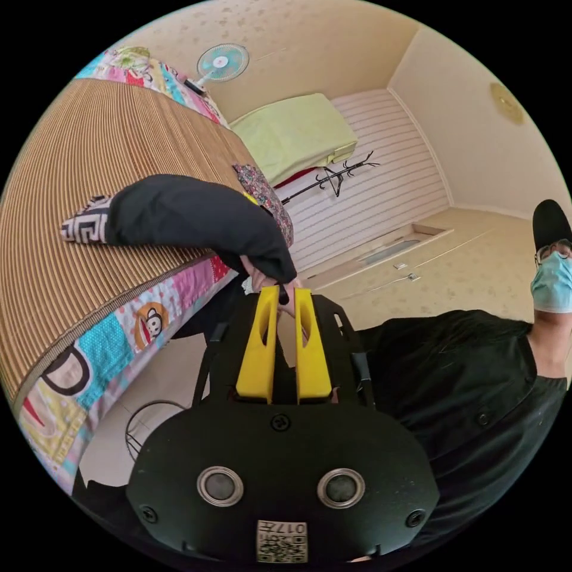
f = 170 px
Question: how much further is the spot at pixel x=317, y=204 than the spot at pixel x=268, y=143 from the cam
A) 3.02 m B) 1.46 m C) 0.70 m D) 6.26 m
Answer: C

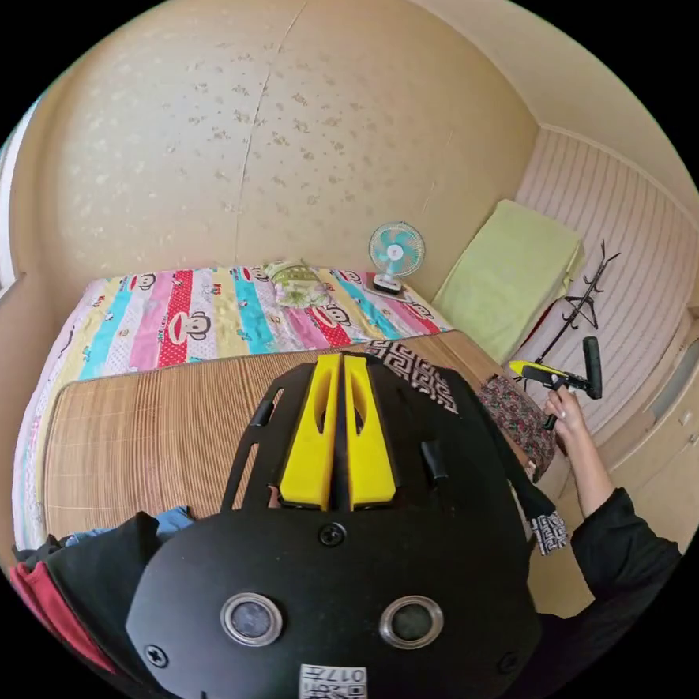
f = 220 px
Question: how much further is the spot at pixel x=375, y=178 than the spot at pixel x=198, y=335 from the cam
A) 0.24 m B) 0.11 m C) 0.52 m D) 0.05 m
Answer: C

